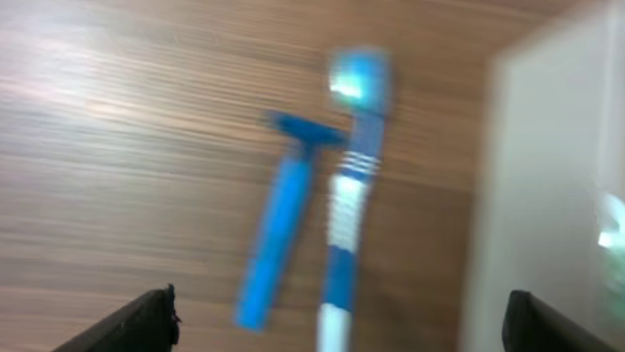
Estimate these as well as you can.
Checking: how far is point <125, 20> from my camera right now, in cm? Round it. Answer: 24cm.
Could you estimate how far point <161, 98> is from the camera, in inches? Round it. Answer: 9in.
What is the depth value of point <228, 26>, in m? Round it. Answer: 0.24m.
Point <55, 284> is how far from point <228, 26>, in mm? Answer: 164mm.
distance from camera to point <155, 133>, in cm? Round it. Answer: 24cm.
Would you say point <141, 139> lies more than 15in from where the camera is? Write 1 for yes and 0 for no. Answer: 0
